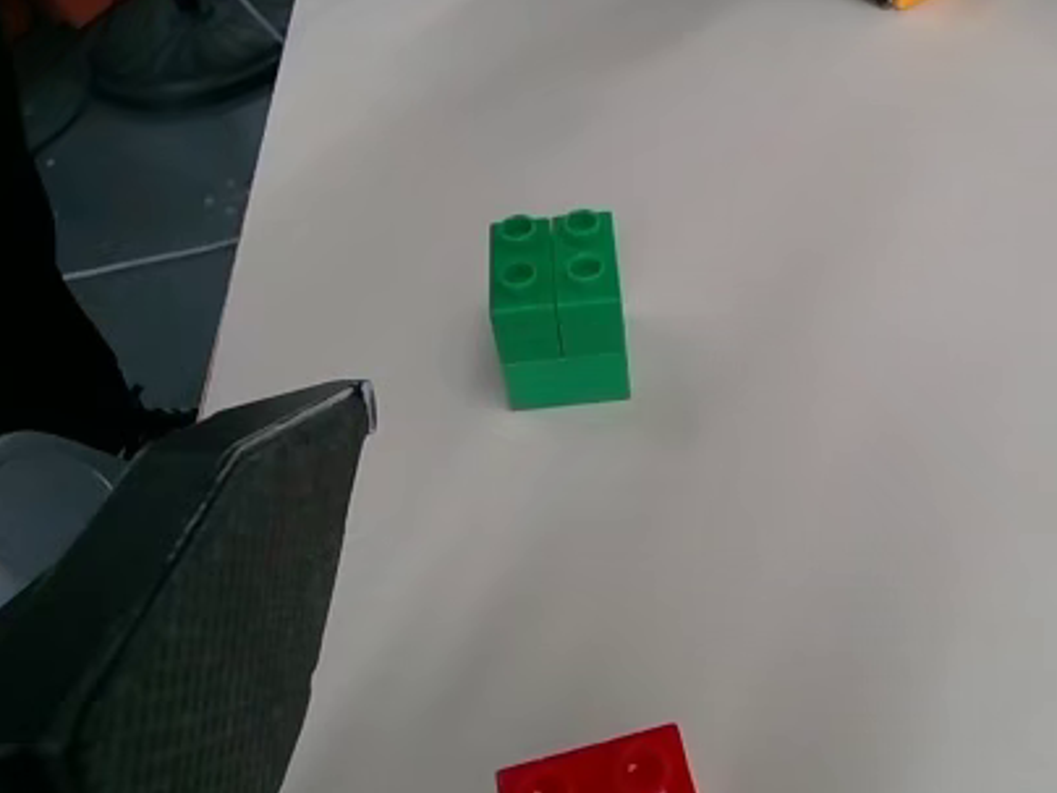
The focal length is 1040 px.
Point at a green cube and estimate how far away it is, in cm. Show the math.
Location: (569, 307)
Edge pixels: (548, 218), (565, 403)
Apparent size = sqrt((565 - 548)^2 + (403 - 218)^2) = 186 px
Physical size: about 4.5 cm
Depth = focal length * physical size / apparent size = 1040 * 4.5 / 186 = 25.2 cm
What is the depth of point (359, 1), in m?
0.397
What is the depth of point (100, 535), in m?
0.064
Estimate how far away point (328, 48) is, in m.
0.376
